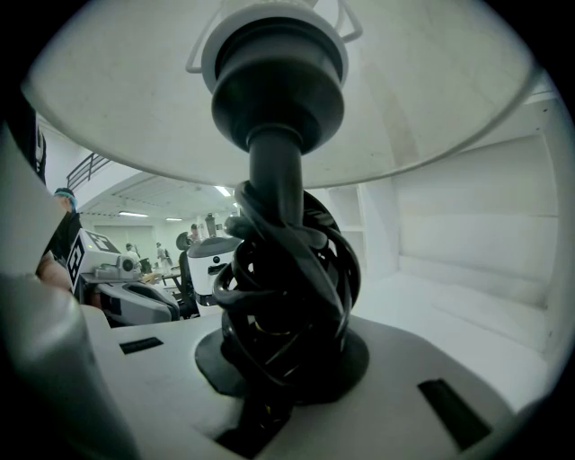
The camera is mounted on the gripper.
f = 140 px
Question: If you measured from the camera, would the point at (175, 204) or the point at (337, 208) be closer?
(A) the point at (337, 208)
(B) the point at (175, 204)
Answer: A

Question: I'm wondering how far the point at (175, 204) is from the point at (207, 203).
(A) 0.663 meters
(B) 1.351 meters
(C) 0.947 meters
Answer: C

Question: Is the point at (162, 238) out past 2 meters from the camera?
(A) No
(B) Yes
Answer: B

